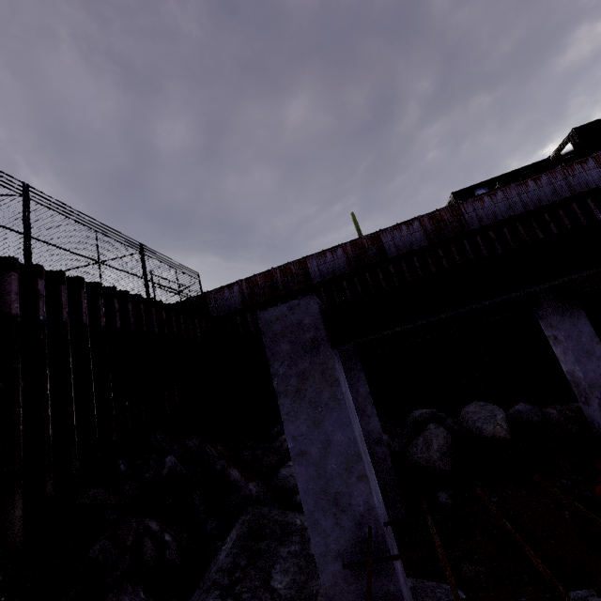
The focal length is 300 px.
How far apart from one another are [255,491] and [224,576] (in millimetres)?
2222

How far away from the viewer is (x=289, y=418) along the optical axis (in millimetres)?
2713

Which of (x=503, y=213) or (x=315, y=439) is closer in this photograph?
(x=315, y=439)

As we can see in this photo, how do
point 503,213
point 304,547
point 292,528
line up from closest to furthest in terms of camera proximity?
point 304,547, point 292,528, point 503,213

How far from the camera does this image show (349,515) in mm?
2447

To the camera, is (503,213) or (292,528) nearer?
(292,528)

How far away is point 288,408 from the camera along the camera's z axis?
273 cm

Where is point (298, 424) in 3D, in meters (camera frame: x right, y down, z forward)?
(-0.02, 1.11, 2.69)

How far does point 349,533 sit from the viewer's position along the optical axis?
2422mm

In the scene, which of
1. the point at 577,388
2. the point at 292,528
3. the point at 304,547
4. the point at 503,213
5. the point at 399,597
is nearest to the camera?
the point at 399,597

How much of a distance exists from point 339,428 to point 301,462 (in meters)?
0.44

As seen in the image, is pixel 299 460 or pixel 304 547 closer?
pixel 299 460

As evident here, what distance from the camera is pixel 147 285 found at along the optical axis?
1107cm

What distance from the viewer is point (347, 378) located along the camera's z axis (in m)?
7.47

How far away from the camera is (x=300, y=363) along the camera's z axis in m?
2.79

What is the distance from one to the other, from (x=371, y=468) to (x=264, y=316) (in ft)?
5.84

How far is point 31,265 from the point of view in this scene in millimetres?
6520

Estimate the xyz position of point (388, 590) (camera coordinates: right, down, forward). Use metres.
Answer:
(0.67, 2.20, 2.29)

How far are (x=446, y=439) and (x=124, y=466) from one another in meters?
7.60

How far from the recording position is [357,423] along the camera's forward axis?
2.93 metres

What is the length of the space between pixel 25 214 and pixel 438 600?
11.1m

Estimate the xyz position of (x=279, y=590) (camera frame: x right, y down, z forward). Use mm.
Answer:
(-325, 4459, 4625)

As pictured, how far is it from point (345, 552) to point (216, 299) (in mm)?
15431
